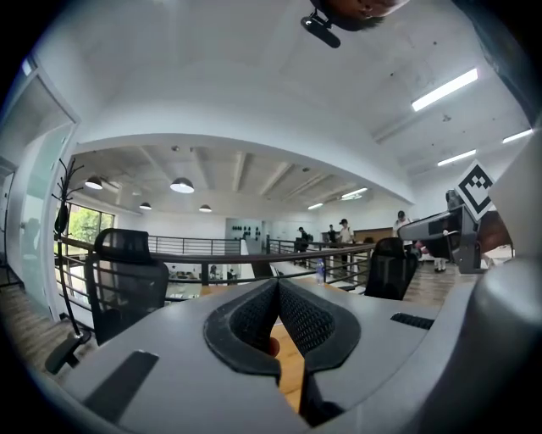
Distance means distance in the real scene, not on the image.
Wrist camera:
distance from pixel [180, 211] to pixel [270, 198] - 14.3 ft
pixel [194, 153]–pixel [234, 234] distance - 12.5 ft
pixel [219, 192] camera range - 19.0 ft
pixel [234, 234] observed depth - 19.1 ft
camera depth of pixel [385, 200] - 13.6 ft
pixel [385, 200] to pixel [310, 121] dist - 15.3 ft
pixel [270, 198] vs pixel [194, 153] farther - pixel [270, 198]
